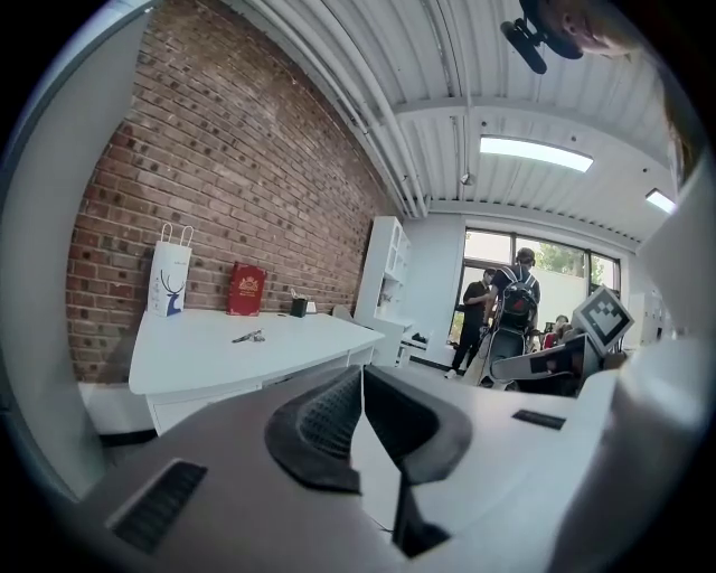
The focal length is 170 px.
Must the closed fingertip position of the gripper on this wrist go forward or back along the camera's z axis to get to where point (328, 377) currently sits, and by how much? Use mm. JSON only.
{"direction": "back", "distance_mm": 19}

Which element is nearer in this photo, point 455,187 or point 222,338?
point 222,338

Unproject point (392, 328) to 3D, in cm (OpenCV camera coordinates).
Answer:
(34.3, 43.7, 163.8)

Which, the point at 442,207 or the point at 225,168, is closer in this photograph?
the point at 225,168

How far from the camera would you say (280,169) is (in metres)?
0.882

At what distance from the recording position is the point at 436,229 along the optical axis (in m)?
2.731

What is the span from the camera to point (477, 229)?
2.633 meters

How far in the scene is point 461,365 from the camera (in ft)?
7.082

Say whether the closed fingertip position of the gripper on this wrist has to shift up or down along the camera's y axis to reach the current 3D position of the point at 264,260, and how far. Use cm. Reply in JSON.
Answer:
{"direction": "up", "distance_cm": 20.2}

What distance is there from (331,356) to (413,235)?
2.747 metres

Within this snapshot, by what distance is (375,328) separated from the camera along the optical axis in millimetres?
1724

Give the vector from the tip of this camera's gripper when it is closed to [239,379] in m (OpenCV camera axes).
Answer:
(-0.293, 0.177, 0.218)

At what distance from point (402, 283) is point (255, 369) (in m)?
2.297

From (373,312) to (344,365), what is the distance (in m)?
0.938

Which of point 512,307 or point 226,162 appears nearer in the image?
point 226,162

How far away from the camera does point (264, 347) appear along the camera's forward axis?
53.5cm

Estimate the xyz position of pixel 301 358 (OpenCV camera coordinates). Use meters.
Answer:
(-0.194, 0.255, 0.539)

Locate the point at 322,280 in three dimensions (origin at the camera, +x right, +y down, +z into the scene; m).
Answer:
(-0.298, -0.038, 1.420)

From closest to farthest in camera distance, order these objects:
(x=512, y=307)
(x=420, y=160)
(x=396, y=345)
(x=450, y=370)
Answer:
(x=512, y=307) < (x=396, y=345) < (x=420, y=160) < (x=450, y=370)

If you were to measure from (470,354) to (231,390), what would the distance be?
2786mm

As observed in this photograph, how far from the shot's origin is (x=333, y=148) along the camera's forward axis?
121.4 centimetres

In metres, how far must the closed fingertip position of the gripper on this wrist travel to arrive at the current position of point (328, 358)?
0.589

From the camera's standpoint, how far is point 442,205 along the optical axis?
263.8cm

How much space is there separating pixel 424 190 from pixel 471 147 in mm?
1149

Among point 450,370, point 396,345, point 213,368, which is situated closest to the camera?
point 213,368

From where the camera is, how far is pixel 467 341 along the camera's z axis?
2.099 metres

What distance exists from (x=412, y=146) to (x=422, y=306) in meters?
2.316
